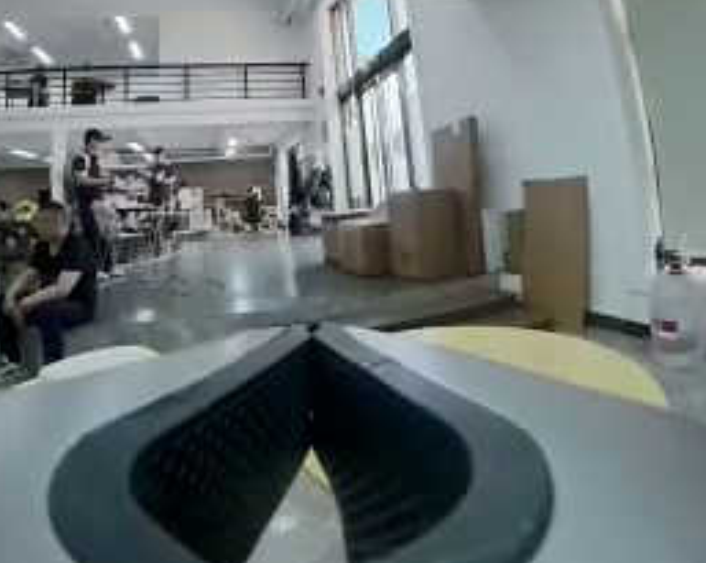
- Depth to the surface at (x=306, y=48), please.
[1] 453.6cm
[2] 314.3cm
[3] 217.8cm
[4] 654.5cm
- [1] 453.6cm
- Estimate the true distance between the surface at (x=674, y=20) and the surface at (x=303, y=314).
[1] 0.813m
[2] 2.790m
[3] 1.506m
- [2] 2.790m
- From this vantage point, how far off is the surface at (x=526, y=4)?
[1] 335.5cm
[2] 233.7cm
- [2] 233.7cm
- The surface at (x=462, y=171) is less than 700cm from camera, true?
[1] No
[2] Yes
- [2] Yes
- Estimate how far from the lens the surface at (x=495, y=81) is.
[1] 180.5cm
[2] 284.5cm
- [2] 284.5cm
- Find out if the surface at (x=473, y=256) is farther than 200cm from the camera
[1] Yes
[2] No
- [1] Yes
